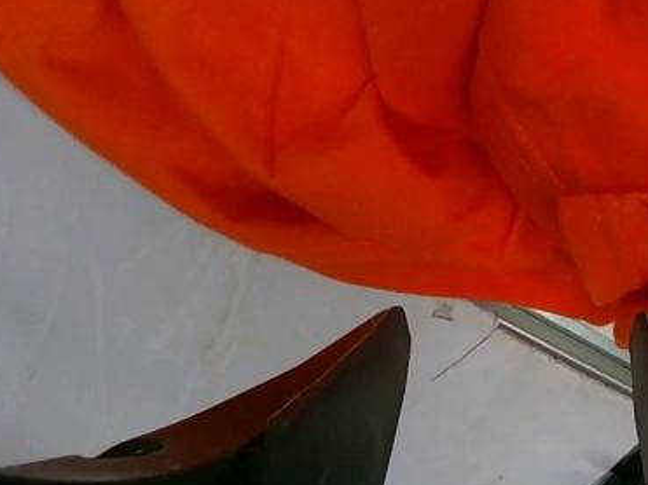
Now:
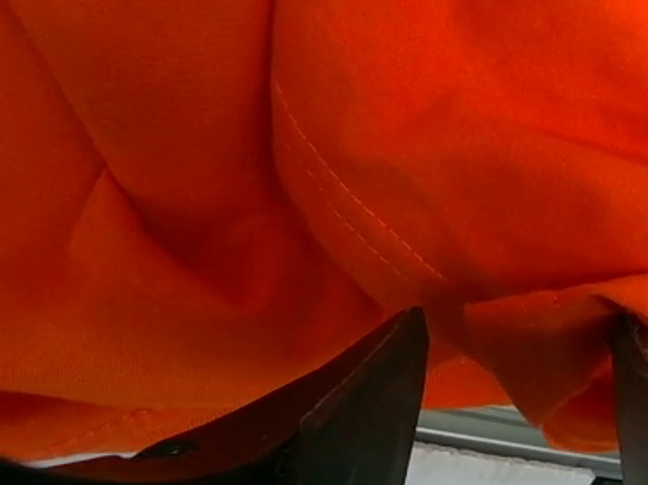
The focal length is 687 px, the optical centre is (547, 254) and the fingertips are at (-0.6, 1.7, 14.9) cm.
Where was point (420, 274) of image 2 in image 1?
[541, 174]
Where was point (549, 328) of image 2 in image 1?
[611, 221]
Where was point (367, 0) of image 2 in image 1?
out of view
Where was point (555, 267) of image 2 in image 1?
[630, 180]
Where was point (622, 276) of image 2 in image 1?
out of view
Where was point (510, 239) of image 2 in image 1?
[602, 158]
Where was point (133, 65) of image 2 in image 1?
[404, 15]
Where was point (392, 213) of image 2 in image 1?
[532, 130]
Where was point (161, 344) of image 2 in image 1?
[378, 193]
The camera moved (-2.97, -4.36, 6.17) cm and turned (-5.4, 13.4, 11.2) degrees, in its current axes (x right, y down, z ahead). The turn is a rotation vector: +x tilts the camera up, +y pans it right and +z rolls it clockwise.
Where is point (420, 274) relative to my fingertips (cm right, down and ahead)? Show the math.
Same point in image 1: (541, 174)
Lens distortion: small
Without the rotation = (541, 174) rotated by (5.4, -13.4, -11.2) degrees = (353, 123)
Disparity in y = 123 - 274 = -151 px
Pixels from centre = 123 - 254 = -131 px
Depth = (focal length * move down - pixels from centre * move ahead) / disparity = (687 * (-4.36) - (-131) * 6.17) / (-151) = (-2995.32 - (-808.27)) / (-151) = -2187.05 / (-151) = 14.5 cm
Right of the camera = (x - centre x) * depth / focal length = (420 - 547) * 14.5 / 687 = -2.7 cm
Down from the camera = (y - centre y) * depth / focal length = (274 - 254) * 14.5 / 687 = 0.4 cm
Offset = (right, down, depth) - fingertips = (-2.7, 0.4, 14.5) - (-0.6, 1.7, 14.9) = (-2.1, -1.3, -0.4) cm
If I closed now, would that point be between the fingertips? maybe
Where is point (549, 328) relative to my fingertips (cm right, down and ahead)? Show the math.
Same point in image 1: (611, 221)
Lens distortion: small
Without the rotation = (611, 221) rotated by (5.4, -13.4, -11.2) degrees = (436, 159)
Disparity in y = 159 - 328 = -169 px
Pixels from centre = 159 - 254 = -95 px
Depth = (focal length * move down - pixels from centre * move ahead) / disparity = (687 * (-4.36) - (-95) * 6.17) / (-169) = (-2995.32 - (-586.15)) / (-169) = -2409.17 / (-169) = 14.3 cm
Right of the camera = (x - centre x) * depth / focal length = (549 - 547) * 14.3 / 687 = 0.0 cm
Down from the camera = (y - centre y) * depth / focal length = (328 - 254) * 14.3 / 687 = 1.5 cm
Offset = (right, down, depth) - fingertips = (0.0, 1.5, 14.3) - (-0.6, 1.7, 14.9) = (0.6, -0.2, -0.6) cm
If I closed now, would that point be between the fingertips? yes
